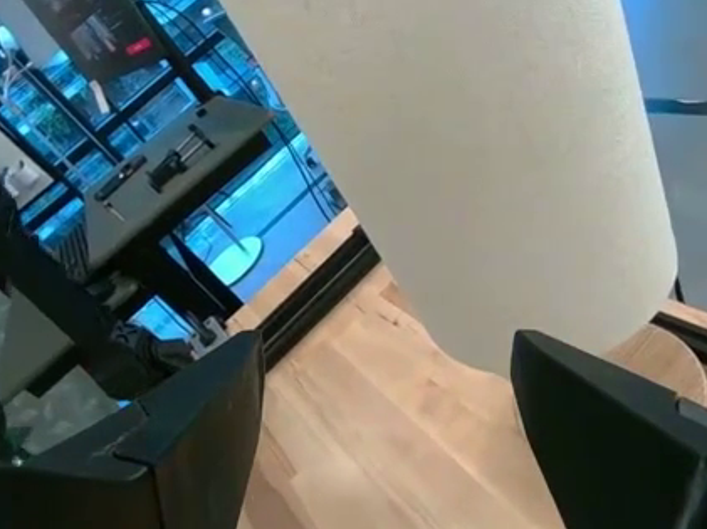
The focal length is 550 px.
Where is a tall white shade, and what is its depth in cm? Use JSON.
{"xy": [471, 141], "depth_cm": 21.2}
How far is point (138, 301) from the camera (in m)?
1.097
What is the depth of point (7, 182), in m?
2.662
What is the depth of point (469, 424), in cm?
50.3
